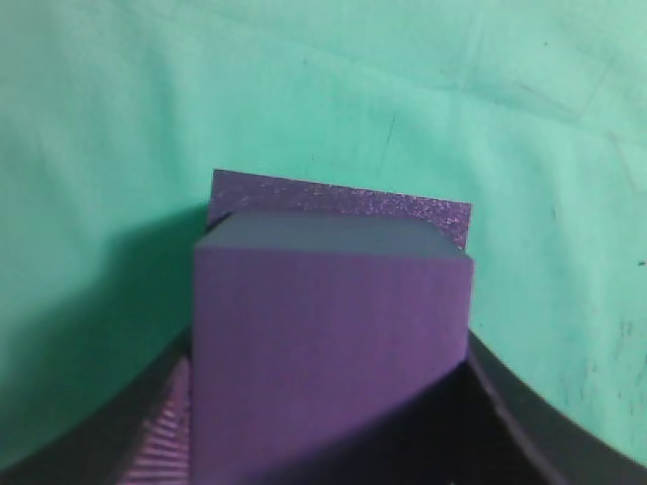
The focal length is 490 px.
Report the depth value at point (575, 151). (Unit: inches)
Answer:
8.6
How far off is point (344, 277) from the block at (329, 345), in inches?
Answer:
0.5
